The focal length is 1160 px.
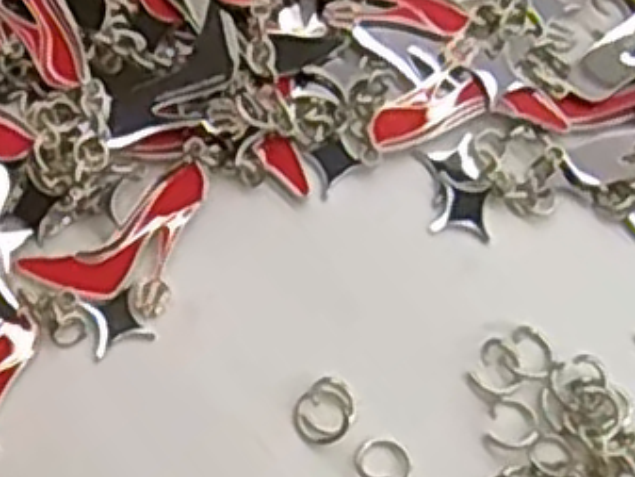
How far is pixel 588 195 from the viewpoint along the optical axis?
28.2 centimetres

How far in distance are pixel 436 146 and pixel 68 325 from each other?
3.80 inches

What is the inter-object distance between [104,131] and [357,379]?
8.1cm

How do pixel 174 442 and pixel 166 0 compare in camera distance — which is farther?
pixel 166 0

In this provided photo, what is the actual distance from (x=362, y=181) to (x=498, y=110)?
37 millimetres

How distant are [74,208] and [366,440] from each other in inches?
3.30

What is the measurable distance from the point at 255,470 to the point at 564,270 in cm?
8.7

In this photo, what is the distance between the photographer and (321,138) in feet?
0.904

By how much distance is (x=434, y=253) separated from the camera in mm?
275

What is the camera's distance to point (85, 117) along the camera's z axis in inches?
10.41

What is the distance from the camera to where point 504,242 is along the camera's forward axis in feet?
0.911

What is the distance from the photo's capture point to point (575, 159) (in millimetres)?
280

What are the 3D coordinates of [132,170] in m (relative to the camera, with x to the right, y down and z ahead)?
(-0.043, -0.016, 0.265)

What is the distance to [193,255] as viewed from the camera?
264 millimetres

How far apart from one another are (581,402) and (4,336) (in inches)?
5.07

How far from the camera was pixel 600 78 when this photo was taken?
29.0cm

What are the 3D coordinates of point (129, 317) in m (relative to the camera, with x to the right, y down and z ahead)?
(-0.042, 0.018, 0.258)

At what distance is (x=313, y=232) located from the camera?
273mm

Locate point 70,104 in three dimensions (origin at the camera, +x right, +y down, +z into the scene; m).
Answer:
(-0.057, -0.031, 0.265)

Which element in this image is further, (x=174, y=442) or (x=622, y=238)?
(x=622, y=238)
